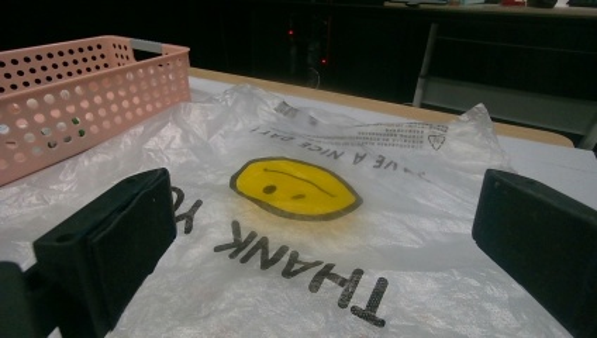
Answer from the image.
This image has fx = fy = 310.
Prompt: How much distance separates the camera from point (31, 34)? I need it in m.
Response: 1.053 m

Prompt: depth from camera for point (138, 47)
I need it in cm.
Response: 49.0 cm

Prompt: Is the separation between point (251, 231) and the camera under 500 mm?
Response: Yes

